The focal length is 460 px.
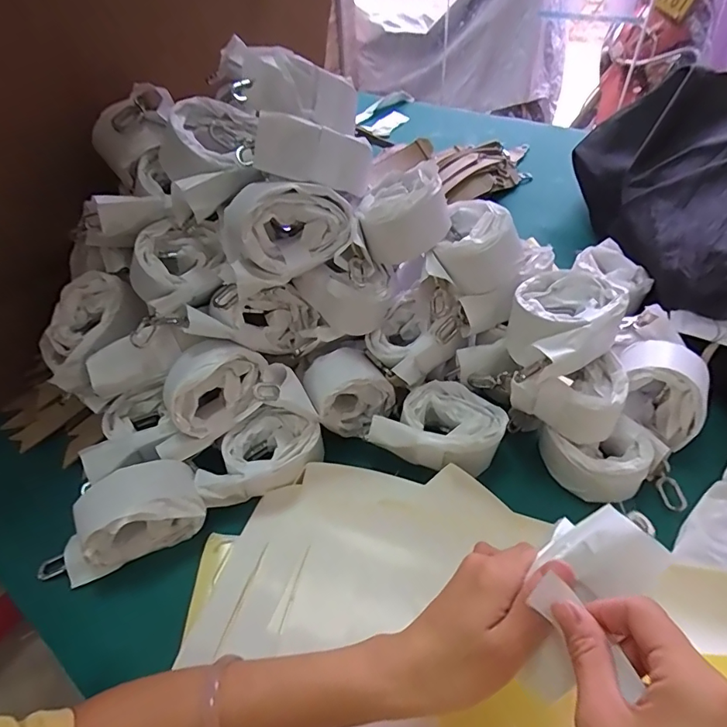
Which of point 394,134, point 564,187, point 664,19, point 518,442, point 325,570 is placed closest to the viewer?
point 325,570

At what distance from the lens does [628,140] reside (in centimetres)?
65.6

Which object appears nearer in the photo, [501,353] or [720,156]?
[501,353]

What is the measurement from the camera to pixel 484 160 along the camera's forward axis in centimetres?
81.4

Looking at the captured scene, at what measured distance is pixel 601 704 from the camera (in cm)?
19.5

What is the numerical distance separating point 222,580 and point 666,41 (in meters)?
2.75

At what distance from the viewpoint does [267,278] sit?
37.6 cm

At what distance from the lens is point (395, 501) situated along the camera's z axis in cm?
39.8

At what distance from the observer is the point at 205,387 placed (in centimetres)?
39.8

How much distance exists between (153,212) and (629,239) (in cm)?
55.1

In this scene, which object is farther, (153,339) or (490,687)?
(153,339)

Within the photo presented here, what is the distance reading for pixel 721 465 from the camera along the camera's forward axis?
1.373 feet

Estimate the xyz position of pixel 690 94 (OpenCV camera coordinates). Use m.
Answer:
(0.446, -0.368, 0.633)

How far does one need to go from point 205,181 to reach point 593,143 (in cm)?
59.6

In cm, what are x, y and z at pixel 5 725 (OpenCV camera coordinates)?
(-20.1, 20.3, 26.0)

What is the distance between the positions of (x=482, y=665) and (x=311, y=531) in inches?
7.22

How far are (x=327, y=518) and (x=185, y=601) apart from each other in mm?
126

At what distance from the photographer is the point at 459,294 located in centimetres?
41.0

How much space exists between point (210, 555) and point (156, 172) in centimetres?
34.3

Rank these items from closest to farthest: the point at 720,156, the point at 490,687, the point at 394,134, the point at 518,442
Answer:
the point at 490,687 < the point at 518,442 < the point at 720,156 < the point at 394,134

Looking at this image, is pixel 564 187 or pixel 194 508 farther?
pixel 564 187

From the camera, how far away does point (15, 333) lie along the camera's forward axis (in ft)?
1.66

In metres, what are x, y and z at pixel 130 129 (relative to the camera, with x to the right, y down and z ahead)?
(-0.206, -0.207, 0.410)
